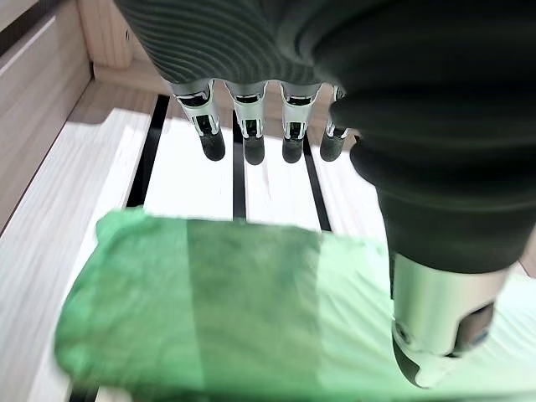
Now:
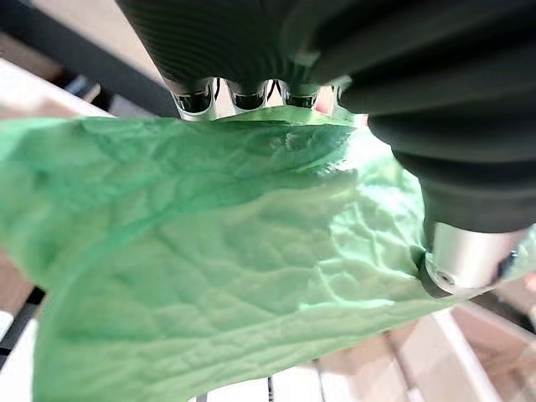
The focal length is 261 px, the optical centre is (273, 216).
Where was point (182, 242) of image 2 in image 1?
out of view
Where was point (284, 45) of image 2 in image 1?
on the gripper
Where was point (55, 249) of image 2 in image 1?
out of view
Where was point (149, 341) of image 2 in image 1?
out of view
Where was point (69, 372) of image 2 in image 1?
out of view
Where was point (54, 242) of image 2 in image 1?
out of view
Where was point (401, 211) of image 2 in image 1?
out of view
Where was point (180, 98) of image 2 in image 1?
on the gripper
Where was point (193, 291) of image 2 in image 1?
out of view
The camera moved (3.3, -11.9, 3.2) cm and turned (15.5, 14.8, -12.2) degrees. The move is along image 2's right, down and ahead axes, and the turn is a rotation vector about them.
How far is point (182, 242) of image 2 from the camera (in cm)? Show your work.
In image 1: out of view, so can't triangulate
Depth ≈ 8.8 cm
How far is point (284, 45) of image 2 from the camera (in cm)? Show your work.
In image 1: it moves with the camera, so can't triangulate
Depth ≈ 6.2 cm
